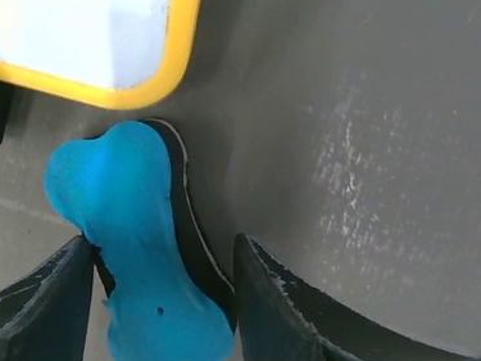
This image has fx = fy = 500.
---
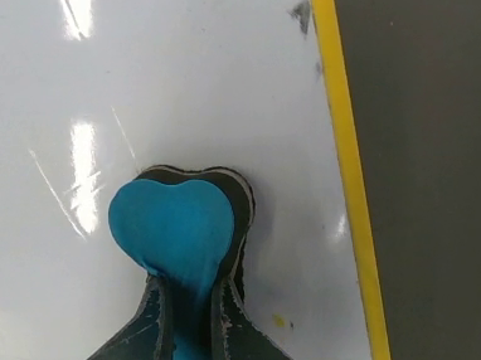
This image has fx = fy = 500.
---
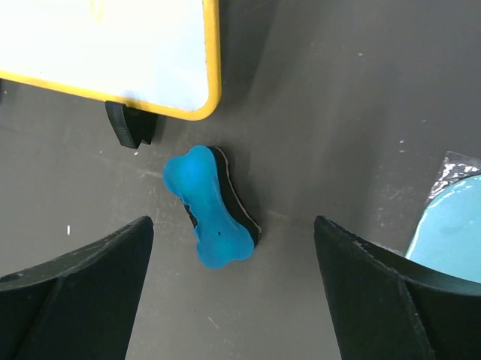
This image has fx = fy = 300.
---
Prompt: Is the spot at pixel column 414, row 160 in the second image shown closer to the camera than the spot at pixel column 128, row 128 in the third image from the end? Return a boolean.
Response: False

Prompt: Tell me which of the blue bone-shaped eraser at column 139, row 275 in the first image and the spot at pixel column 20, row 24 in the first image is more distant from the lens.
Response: The blue bone-shaped eraser at column 139, row 275 in the first image

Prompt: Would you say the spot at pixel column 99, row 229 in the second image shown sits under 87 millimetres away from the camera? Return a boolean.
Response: False

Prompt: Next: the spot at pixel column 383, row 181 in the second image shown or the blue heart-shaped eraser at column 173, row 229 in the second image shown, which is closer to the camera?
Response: The blue heart-shaped eraser at column 173, row 229 in the second image shown

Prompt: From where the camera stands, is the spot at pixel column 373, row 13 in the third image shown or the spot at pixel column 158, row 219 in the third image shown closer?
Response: The spot at pixel column 373, row 13 in the third image shown

